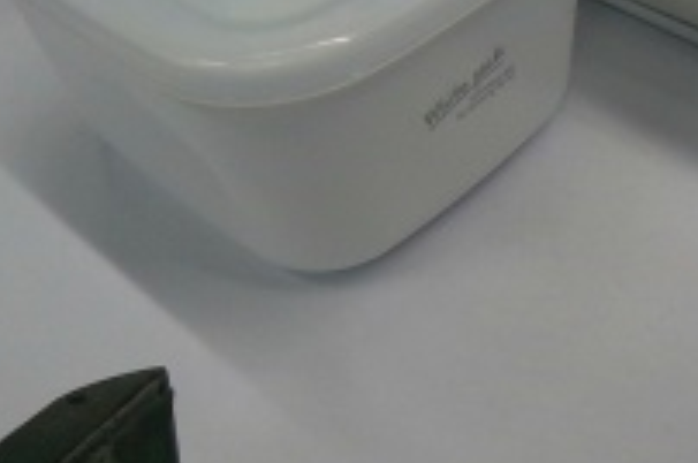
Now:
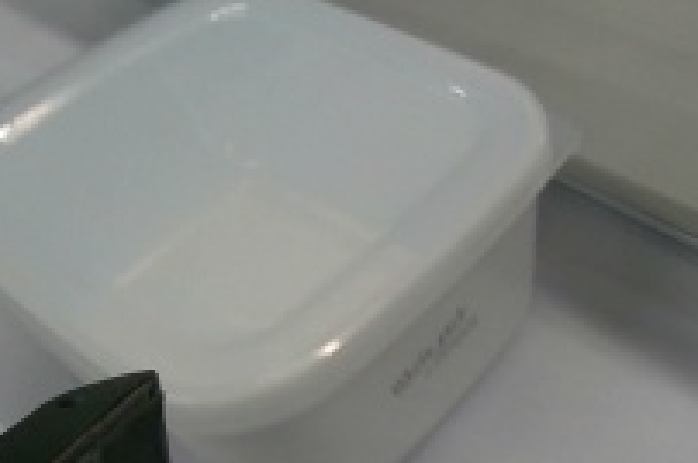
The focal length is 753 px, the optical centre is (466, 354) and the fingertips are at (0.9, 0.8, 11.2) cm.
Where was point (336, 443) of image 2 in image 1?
[362, 167]
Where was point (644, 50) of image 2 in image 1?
out of view
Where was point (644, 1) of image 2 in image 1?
out of view
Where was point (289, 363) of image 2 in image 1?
[309, 42]
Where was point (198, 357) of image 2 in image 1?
[213, 32]
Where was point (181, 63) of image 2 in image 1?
out of view
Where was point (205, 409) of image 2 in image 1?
[206, 81]
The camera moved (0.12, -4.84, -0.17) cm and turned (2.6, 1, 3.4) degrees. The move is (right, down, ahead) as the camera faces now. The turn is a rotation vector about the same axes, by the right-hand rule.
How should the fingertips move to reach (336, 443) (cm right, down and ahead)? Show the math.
In image 1: (362, 167)
Lens distortion: small
With the camera's turn undone = (362, 167) rotated by (-2.6, -1, -3.4) degrees = (340, 209)
Disparity in y = 209 − 443 = -234 px
Pixels from centre = 209 − 354 = -145 px
Depth = (focal length × move down − pixels from centre × move ahead) ÷ disparity = (753 × (-4.84) − (-145) × (-0.17)) ÷ (-234) = (-3644.52 − 24.65) ÷ (-234) = -3669.17 ÷ (-234) = 15.7 cm
Right of the camera = (x − centre x) × depth ÷ focal length = (336 − 466) × 15.7 ÷ 753 = -2.7 cm
Down from the camera = (y − centre y) × depth ÷ focal length = (443 − 354) × 15.7 ÷ 753 = 1.9 cm
Offset = (right, down, depth) − fingertips = (-2.7, 1.9, 15.7) − (0.9, 0.8, 11.2) = (-3.6, 1.1, 4.5) cm
Between the fingers? no
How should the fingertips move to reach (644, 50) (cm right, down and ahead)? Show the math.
In image 1: out of view, so can't triangulate
Depth ≈ 26.2 cm
Right of the camera = (x − centre x) × depth ÷ focal length = (644 − 466) × 26.2 ÷ 753 = 6.2 cm
Down from the camera = (y − centre y) × depth ÷ focal length = (50 − 354) × 26.2 ÷ 753 = -10.6 cm
Offset = (right, down, depth) − fingertips = (6.2, -10.6, 26.2) − (0.9, 0.8, 11.2) = (5.3, -11.4, 15.0) cm
Between the fingers? no
